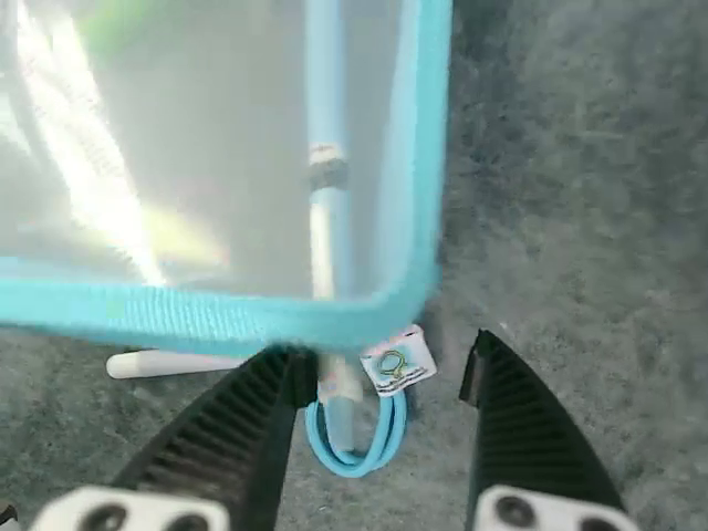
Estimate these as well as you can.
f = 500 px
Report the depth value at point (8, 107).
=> approximately 197 mm
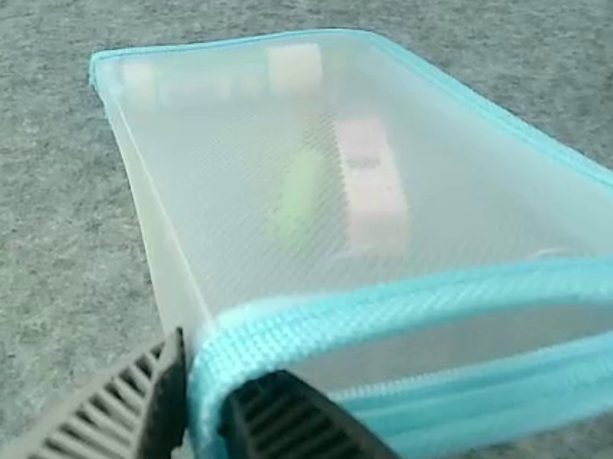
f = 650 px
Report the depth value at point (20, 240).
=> approximately 238 mm
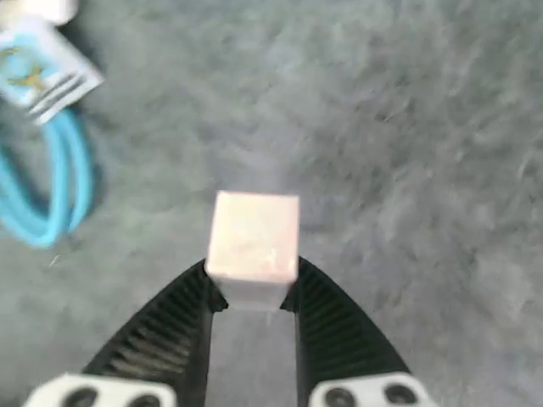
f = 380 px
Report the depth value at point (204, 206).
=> approximately 162 mm
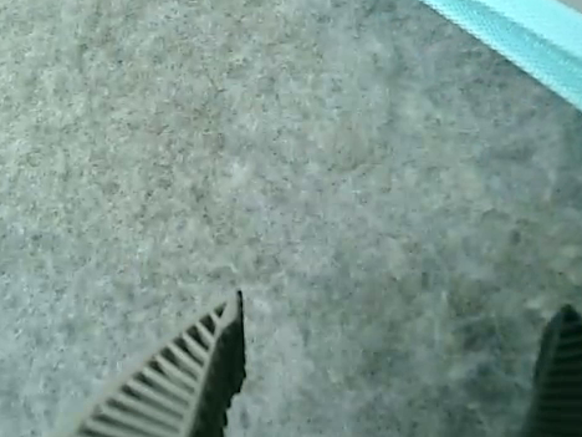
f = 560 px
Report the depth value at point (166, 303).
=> approximately 183 mm
